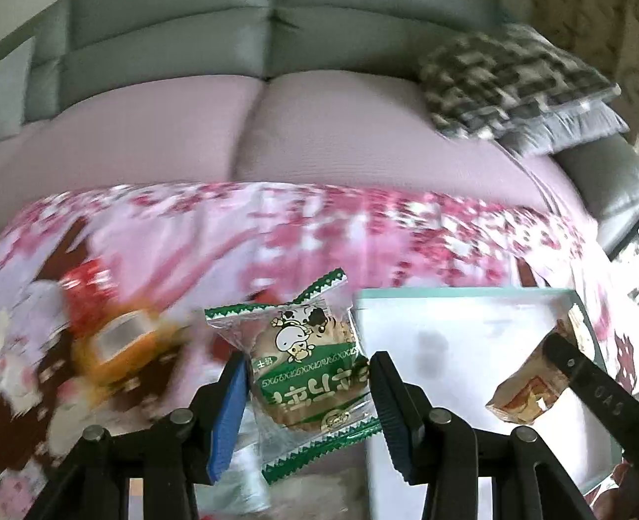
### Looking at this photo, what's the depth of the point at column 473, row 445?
Around 5.8 centimetres.

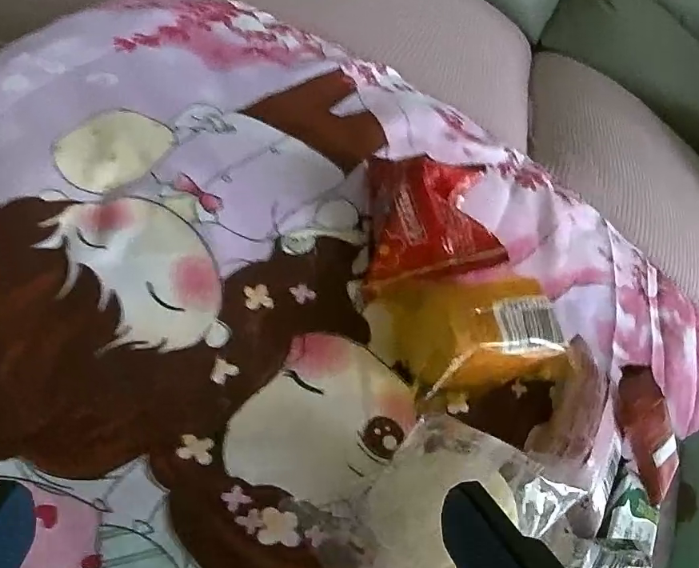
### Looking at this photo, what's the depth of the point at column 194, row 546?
Around 14.8 centimetres.

